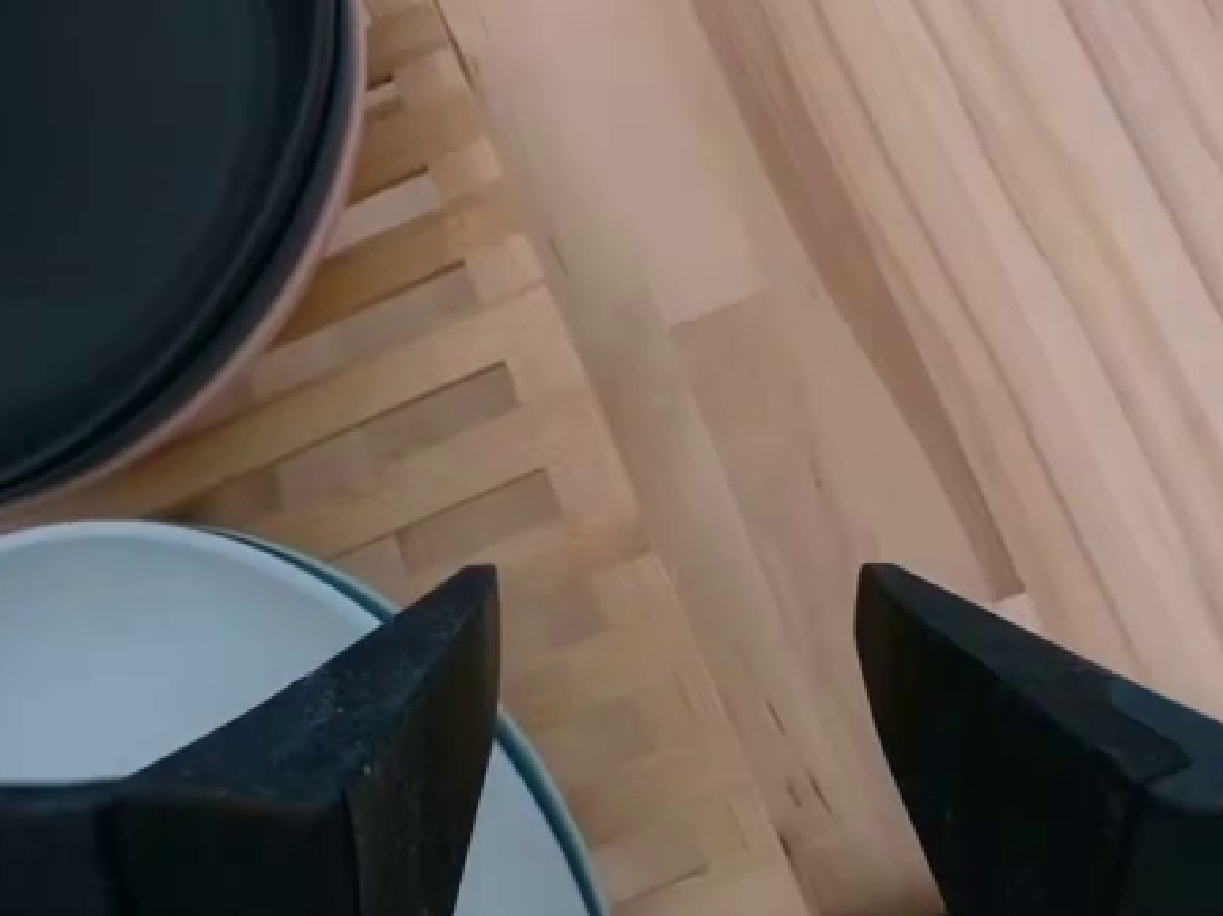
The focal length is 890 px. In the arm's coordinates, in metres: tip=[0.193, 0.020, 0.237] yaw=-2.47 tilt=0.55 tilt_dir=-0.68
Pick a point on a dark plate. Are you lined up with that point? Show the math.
Dark plate: at (33, 118)
Where the gripper would land: (717, 606)
Offset right in the image ≈ -0.150 m
Offset up in the image ≈ 0.109 m
Image right, in the arm's axes = (cos(yaw), sin(yaw)) = (cos(-2.47), sin(-2.47)) = (-0.783, -0.622)
Image up, in the arm's axes = (-sin(yaw), cos(yaw)) = (0.622, -0.783)
Move = offset right × image right + offset up × image up = -0.150 × (-0.783, -0.622) + 0.109 × (0.622, -0.783) = (0.185, 0.008) m
Goal = tip + move = (0.193, 0.020) + (0.185, 0.008) = (0.378, 0.028) m
Distance to move = √(0.185² + 0.008²) = 0.185 m
Lined up (within 0.02 m)? 0.185 ≥ 0.02, so no
